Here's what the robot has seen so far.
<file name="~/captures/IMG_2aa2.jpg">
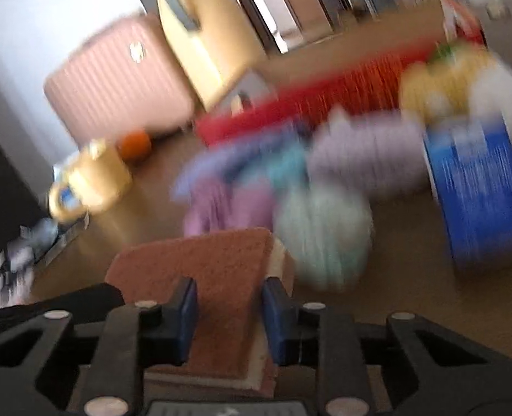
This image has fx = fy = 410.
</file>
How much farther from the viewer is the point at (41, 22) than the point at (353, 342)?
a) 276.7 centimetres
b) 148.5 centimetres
a) 276.7 centimetres

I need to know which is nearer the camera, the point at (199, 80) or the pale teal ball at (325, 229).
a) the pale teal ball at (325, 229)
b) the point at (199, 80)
a) the pale teal ball at (325, 229)

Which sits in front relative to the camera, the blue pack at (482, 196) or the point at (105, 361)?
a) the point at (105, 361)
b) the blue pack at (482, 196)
a) the point at (105, 361)

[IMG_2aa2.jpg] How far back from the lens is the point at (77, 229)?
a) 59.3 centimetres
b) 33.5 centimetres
a) 59.3 centimetres

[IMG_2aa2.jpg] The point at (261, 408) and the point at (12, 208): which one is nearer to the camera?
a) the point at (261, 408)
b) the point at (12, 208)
a) the point at (261, 408)

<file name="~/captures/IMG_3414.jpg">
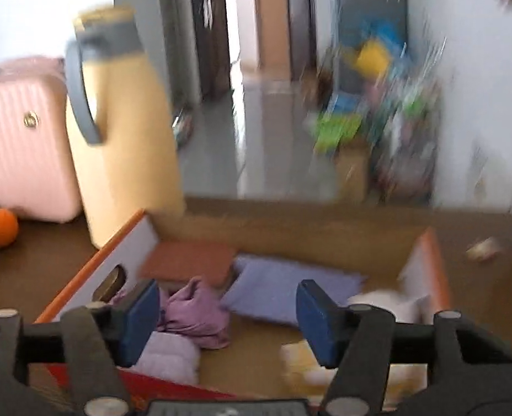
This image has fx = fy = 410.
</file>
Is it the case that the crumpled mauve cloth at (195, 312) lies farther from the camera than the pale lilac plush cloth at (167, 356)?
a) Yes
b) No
a) Yes

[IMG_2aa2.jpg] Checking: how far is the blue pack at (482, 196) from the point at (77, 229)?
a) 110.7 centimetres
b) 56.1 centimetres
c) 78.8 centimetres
b) 56.1 centimetres

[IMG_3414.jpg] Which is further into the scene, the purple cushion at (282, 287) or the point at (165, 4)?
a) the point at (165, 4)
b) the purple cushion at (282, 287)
a) the point at (165, 4)

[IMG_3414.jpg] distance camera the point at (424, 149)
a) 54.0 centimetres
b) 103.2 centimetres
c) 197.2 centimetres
c) 197.2 centimetres

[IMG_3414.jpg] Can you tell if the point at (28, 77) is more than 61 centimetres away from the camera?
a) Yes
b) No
b) No

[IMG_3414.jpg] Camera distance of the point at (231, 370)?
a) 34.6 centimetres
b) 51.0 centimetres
a) 34.6 centimetres

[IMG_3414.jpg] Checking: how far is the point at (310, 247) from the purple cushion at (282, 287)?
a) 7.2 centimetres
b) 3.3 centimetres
a) 7.2 centimetres

